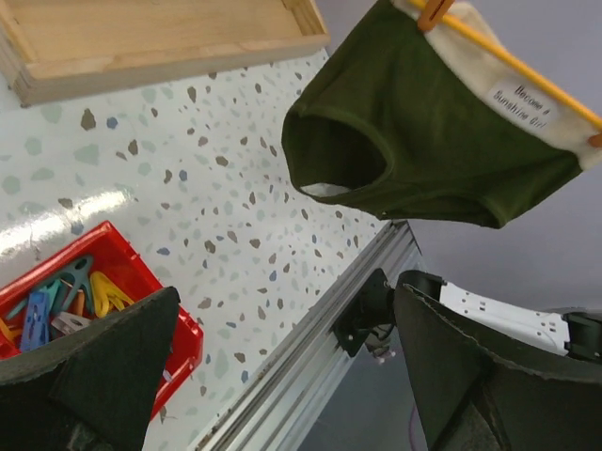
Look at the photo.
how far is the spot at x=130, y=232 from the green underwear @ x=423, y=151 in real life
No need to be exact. 32 cm
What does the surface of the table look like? It is pale with scattered grey-green and brown speckles, like terrazzo.
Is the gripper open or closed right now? Open
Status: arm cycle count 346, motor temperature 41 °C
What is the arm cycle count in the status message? 346
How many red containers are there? Just one
